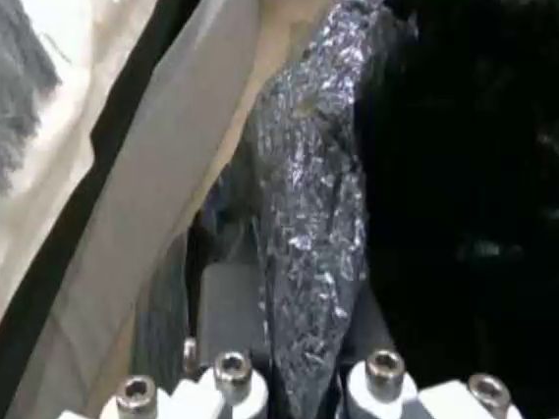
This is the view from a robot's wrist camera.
[request] Depth estimate for the spot at pixel <236, 37>, please.
[reply] ~105.0 centimetres
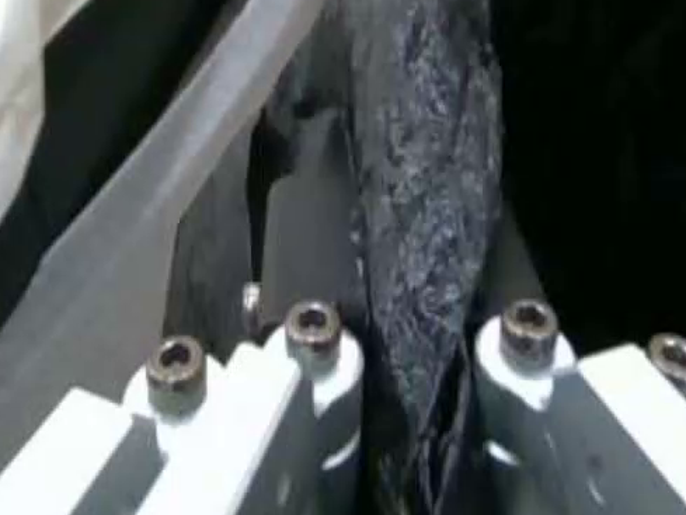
[request] Depth estimate for the spot at pixel <73, 139>, please.
[reply] ~49.4 centimetres
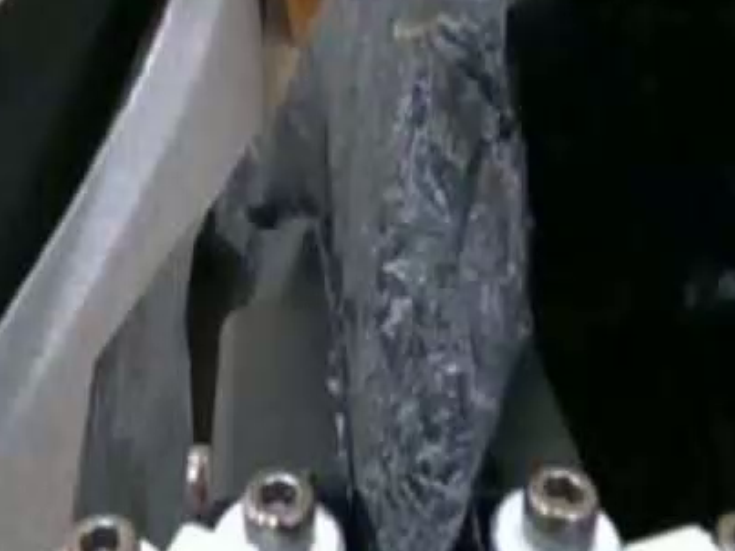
[request] Depth estimate for the spot at pixel <75, 250>, please.
[reply] ~61.0 centimetres
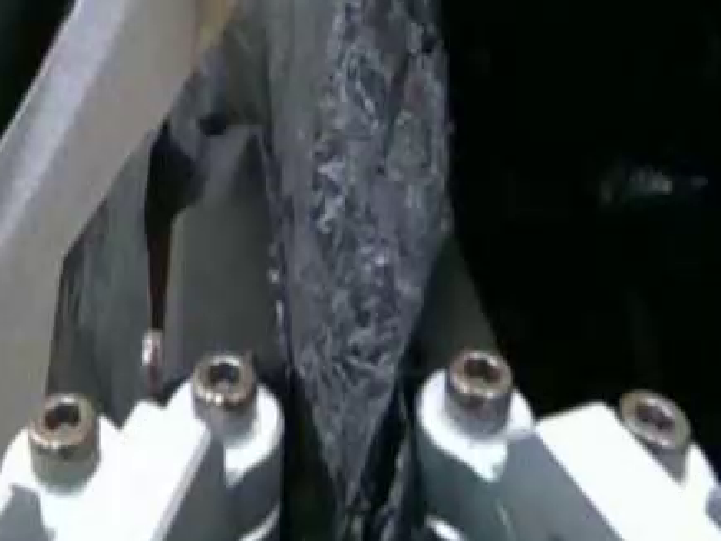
[request] Depth estimate for the spot at pixel <48, 88>, please.
[reply] ~61.9 centimetres
